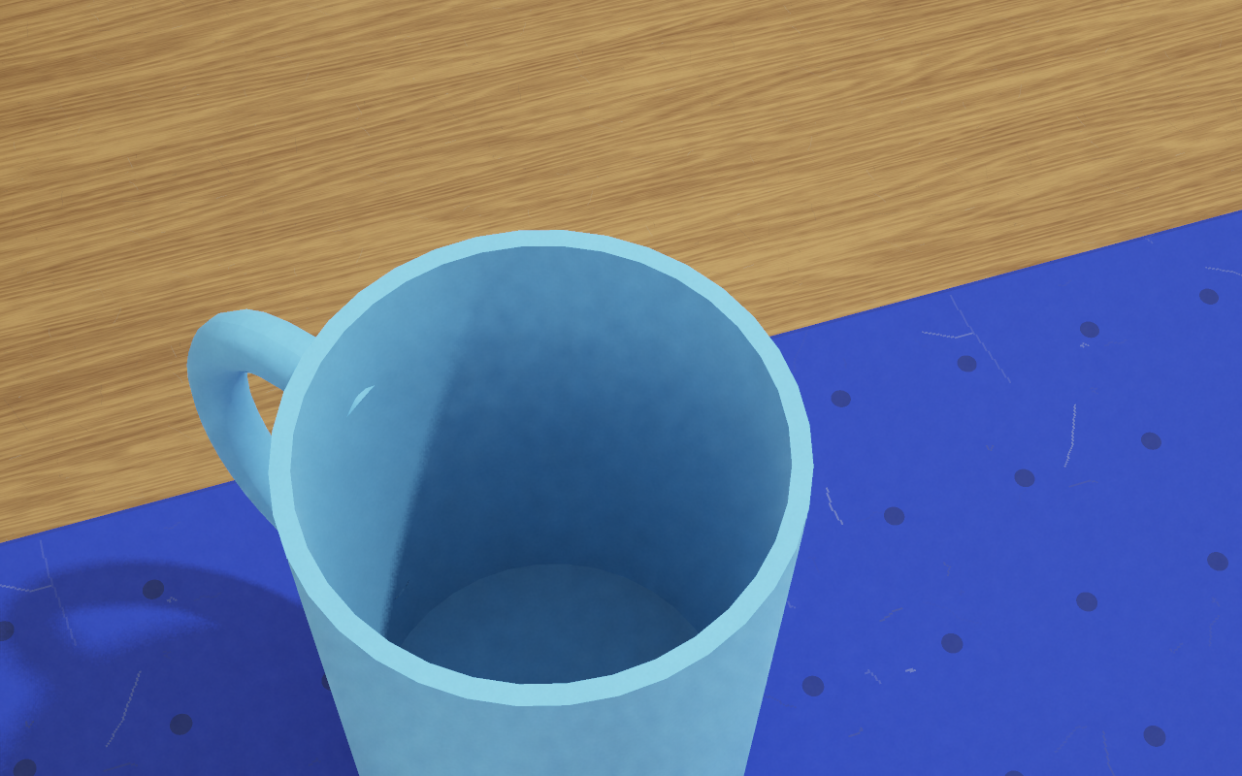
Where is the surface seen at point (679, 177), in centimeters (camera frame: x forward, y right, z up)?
(153.5, 5.2, 18.5)

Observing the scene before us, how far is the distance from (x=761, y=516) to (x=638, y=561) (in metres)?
0.07

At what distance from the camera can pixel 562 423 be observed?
30.6cm

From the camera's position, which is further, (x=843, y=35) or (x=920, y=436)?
(x=843, y=35)

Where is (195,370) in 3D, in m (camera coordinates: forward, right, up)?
(0.288, -0.070, 0.003)

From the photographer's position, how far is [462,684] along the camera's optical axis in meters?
0.22

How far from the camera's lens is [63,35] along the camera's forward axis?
160.7 centimetres

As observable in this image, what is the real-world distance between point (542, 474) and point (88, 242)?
49.31 inches

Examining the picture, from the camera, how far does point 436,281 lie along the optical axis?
26.1cm

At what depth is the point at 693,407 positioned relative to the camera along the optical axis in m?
0.28

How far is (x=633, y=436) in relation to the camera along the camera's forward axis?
0.998 ft

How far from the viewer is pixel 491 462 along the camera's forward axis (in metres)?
0.31

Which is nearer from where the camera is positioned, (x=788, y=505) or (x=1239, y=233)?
(x=788, y=505)

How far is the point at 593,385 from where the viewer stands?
29.4cm

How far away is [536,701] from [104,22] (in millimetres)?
1518

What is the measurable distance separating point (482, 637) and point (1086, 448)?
0.448 ft

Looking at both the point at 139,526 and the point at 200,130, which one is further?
the point at 200,130
